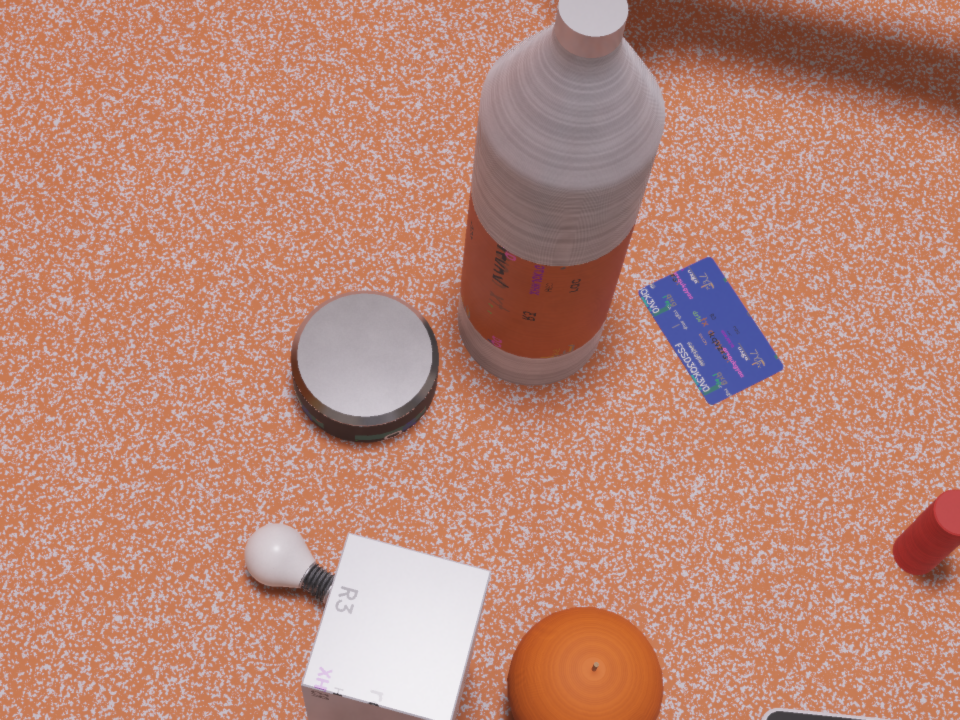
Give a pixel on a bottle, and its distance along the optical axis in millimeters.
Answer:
(555,192), 737 millimeters

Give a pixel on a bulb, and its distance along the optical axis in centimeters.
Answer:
(285, 561), 86.1 centimeters

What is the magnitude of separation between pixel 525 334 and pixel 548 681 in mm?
193

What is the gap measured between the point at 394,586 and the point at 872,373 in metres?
0.388

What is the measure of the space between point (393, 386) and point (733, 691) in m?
0.254

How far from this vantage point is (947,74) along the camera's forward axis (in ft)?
3.456

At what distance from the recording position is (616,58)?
0.698 meters

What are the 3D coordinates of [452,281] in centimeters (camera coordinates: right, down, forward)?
(-1.7, -4.8, 97.0)

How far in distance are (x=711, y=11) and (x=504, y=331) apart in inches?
12.31

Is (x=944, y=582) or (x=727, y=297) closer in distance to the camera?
(x=944, y=582)

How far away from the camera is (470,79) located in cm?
103.0

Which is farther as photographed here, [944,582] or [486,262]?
[944,582]

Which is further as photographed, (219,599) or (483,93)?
(219,599)

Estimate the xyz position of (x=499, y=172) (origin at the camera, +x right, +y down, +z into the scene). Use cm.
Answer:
(0.9, -8.8, 75.0)

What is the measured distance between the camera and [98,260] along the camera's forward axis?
0.962 metres

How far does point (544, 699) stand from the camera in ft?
2.636

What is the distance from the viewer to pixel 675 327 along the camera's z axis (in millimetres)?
965

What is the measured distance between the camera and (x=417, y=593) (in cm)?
70.3

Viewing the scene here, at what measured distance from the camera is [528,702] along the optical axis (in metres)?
0.810
